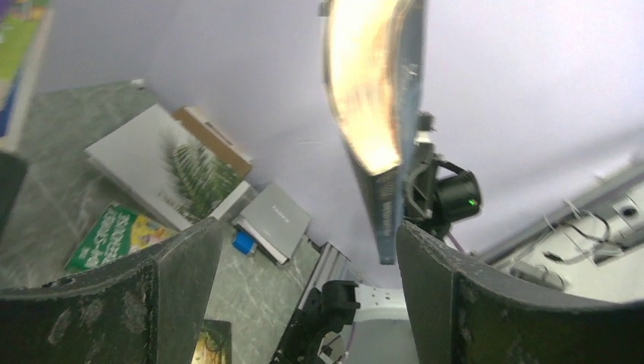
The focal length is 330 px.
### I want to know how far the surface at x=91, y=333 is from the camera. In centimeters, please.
I'd say 6.5 centimeters.

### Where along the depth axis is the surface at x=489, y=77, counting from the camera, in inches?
26.7 inches.

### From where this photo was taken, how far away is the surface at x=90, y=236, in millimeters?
About 528 millimeters from the camera.

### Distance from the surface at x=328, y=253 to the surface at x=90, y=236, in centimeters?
Looks like 59.2 centimeters.

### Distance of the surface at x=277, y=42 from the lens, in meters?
Approximately 0.776 meters.

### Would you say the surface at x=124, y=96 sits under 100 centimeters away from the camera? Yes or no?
yes

